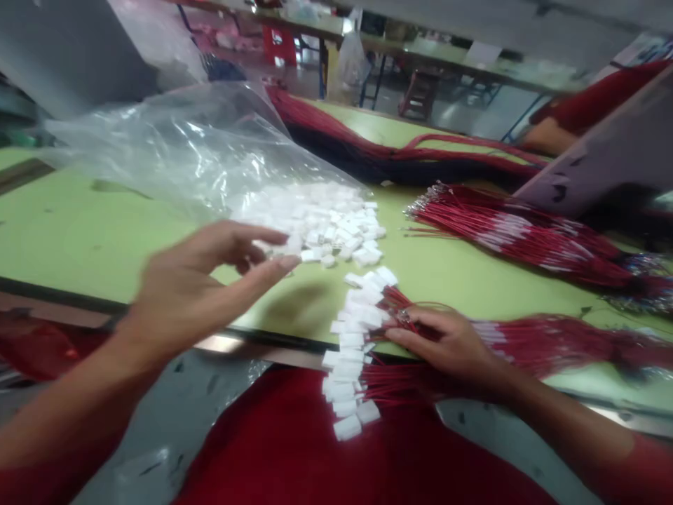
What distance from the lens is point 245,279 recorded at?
167mm

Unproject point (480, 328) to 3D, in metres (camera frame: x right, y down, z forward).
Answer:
(0.194, 0.137, 0.276)

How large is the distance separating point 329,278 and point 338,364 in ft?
0.524

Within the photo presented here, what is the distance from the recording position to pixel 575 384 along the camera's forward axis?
0.275 metres

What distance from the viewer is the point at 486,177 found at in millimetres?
564

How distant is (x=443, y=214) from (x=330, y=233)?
0.240 metres

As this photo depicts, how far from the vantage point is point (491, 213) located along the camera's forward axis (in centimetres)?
42.2

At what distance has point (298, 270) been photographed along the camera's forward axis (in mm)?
376

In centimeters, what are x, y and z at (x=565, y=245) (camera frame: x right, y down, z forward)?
(41.1, -1.6, 34.7)

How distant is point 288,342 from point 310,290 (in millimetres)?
94

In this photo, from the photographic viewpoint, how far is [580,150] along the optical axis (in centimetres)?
31.9

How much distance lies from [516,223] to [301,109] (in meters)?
0.738

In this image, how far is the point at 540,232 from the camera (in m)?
0.371

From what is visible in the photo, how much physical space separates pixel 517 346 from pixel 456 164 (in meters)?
0.570

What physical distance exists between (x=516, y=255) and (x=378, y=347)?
1.050ft

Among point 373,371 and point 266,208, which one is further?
point 266,208

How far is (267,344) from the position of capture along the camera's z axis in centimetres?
31.5

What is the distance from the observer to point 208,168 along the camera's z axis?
1.090ft

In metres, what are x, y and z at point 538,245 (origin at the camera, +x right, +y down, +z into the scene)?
(0.356, -0.016, 0.347)
